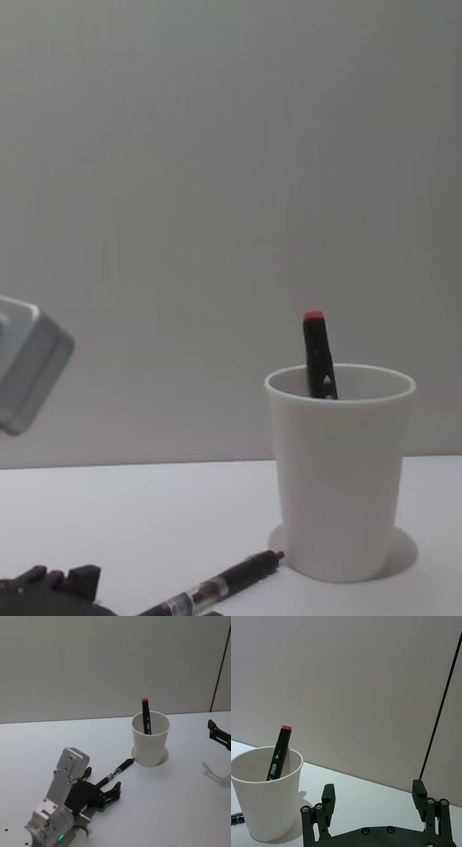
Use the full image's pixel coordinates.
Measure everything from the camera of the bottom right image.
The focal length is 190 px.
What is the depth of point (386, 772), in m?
0.414
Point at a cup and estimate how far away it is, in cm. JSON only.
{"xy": [264, 797], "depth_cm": 23.6}
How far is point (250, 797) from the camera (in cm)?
23.2
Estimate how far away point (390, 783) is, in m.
0.421
